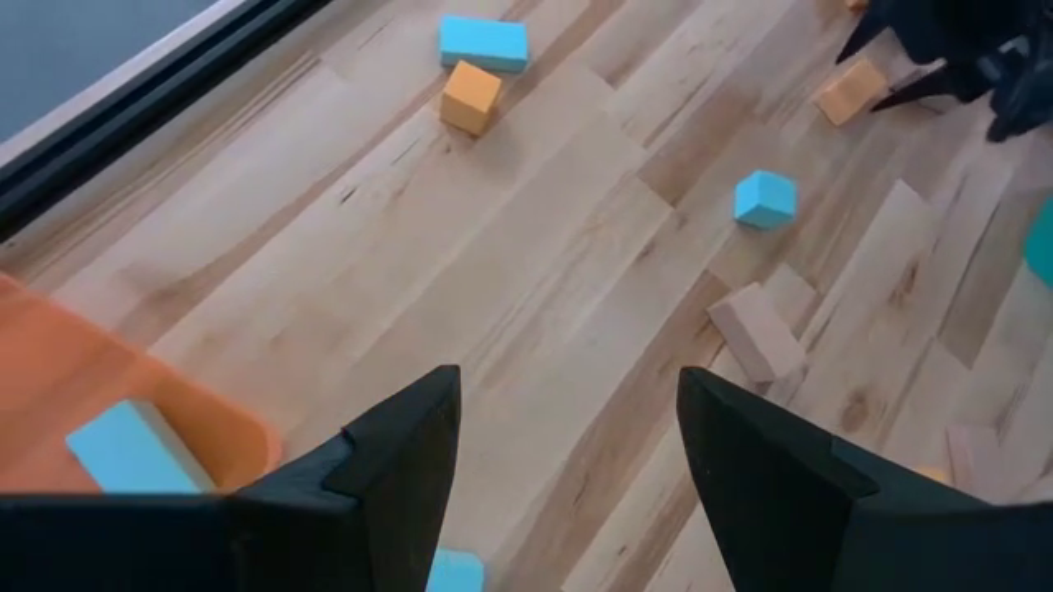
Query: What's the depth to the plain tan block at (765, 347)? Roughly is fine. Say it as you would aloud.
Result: thirty-five centimetres
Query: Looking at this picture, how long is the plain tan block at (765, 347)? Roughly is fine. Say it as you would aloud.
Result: six centimetres
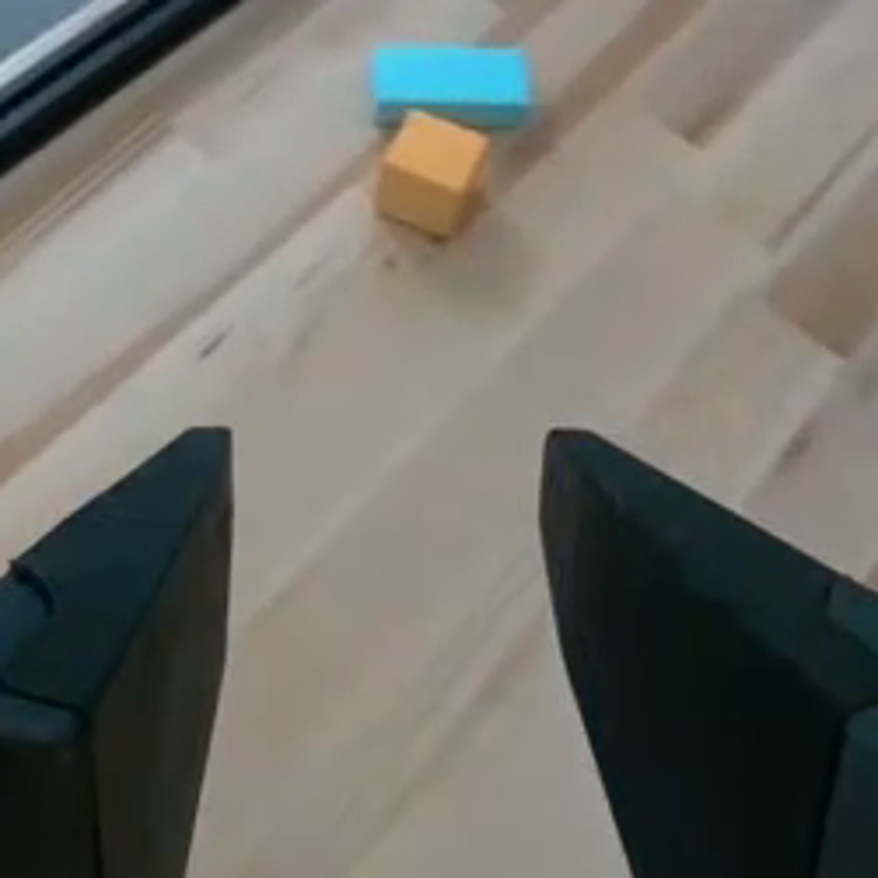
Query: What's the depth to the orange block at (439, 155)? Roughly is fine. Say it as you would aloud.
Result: forty-one centimetres
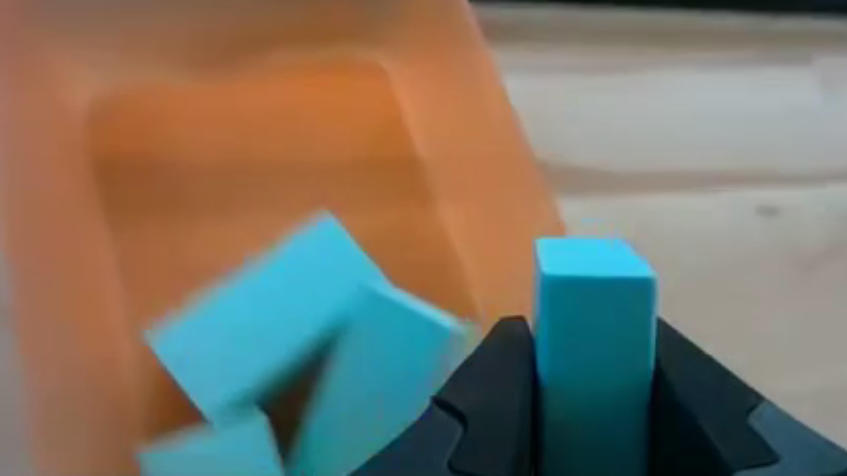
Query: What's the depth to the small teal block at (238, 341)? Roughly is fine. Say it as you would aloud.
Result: eighteen centimetres
